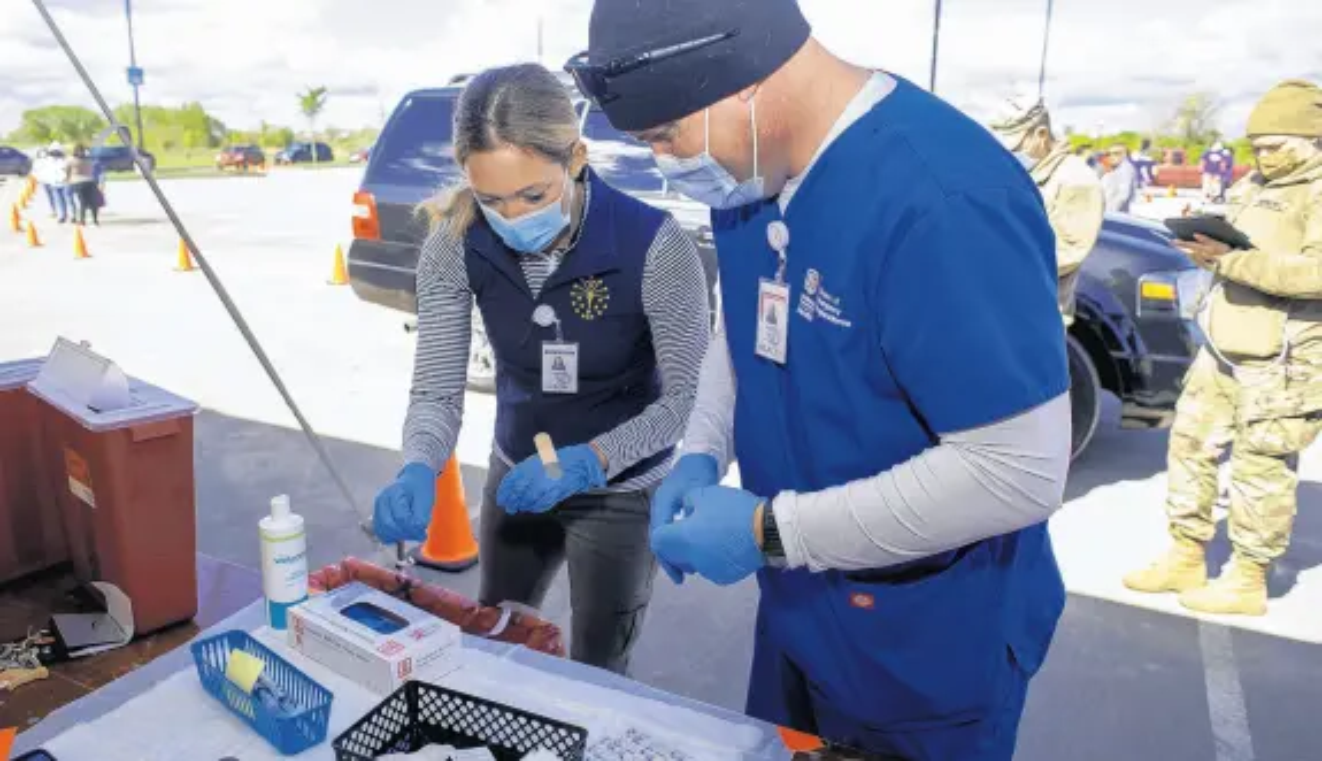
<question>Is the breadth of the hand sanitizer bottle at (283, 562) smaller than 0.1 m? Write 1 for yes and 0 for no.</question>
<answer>1</answer>
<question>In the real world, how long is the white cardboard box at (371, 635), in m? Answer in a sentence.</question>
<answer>Measured along its longest side, the white cardboard box at (371, 635) is about 0.20 m.</answer>
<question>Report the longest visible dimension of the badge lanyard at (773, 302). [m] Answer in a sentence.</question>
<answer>Along its longest axis, the badge lanyard at (773, 302) measures 0.16 m.</answer>
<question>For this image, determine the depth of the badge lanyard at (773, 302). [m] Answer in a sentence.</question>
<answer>From the viewpoint of this photo, the badge lanyard at (773, 302) is 1.50 m away.</answer>
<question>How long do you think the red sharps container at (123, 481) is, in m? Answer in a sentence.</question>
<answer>Along its longest axis, the red sharps container at (123, 481) measures 0.40 m.</answer>
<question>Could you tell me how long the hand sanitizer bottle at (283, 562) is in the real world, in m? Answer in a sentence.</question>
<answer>Along its longest axis, the hand sanitizer bottle at (283, 562) measures 0.17 m.</answer>
